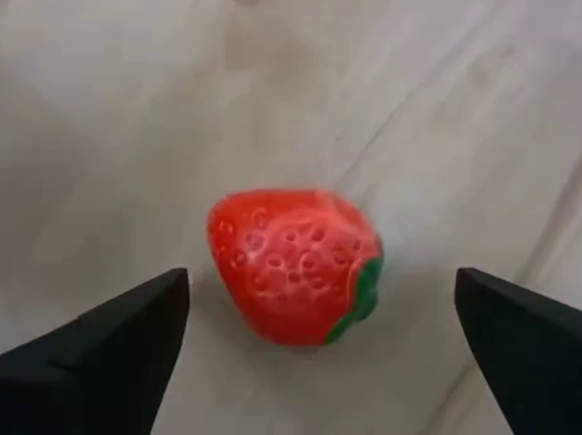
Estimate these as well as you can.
Judging by the image, how wide do you think the red toy strawberry at [294, 270] is? Roughly is fine. Reply in plain English. Answer: Looks like 4 centimeters.
I'd like the distance from the camera to the red toy strawberry at [294, 270]. Roughly is fine. Reply in plain English. Answer: Estimated at 9 centimeters.
